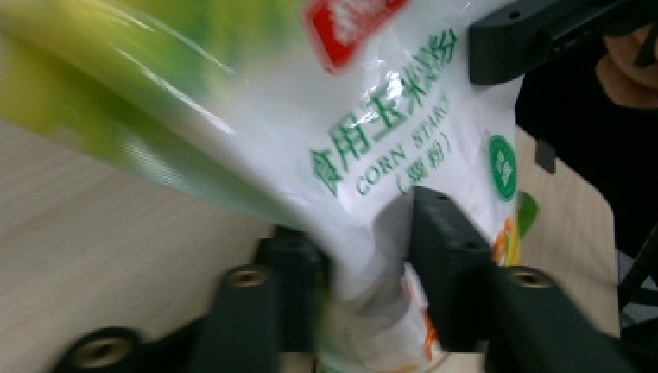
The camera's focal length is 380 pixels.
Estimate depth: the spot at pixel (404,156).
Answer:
~96 mm
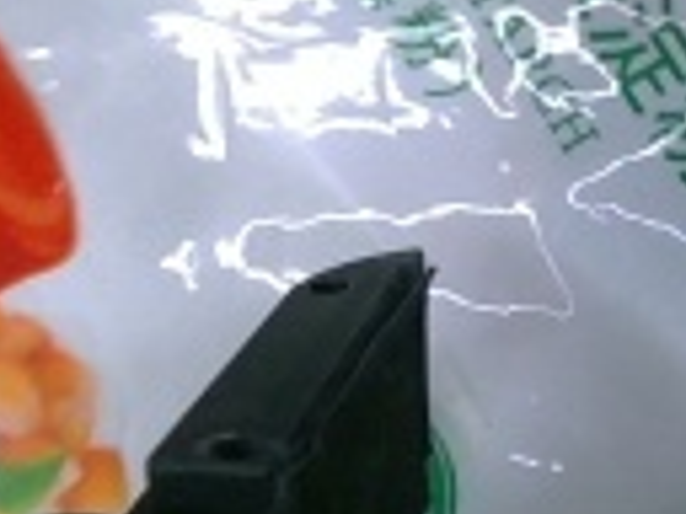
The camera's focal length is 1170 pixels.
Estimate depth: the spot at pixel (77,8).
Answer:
~136 mm
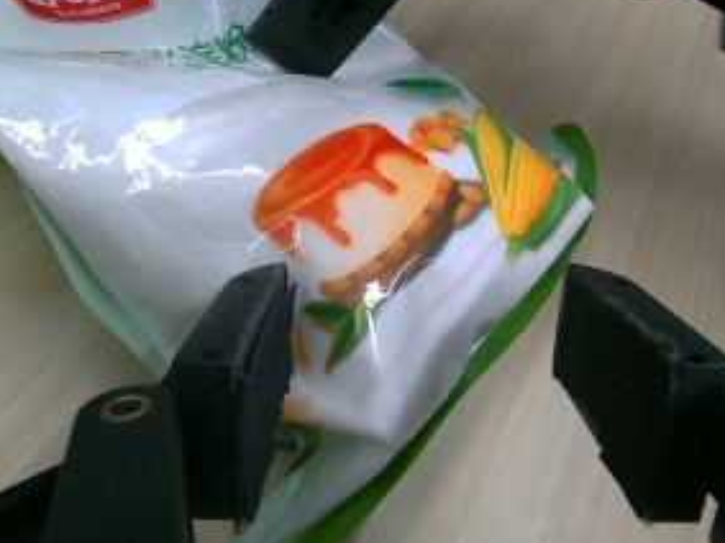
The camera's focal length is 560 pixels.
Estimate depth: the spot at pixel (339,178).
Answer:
~99 mm
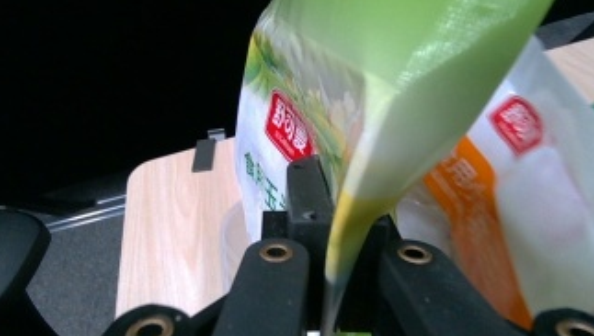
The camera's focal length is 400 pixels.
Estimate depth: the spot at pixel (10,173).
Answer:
~1033 mm
